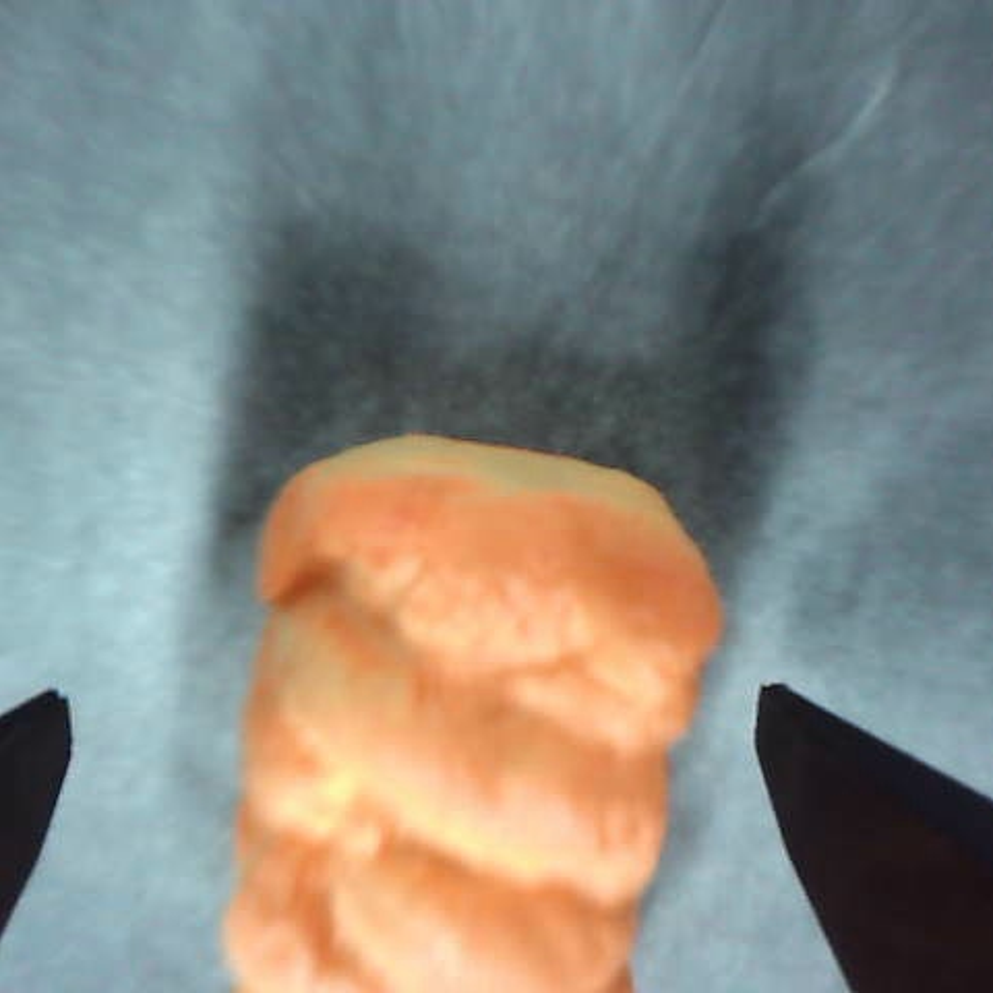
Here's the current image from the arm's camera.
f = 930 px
What's the depth to the golden-orange bread in centimetres? Use a full sentence. The range from the camera to the golden-orange bread is 10.6 centimetres.
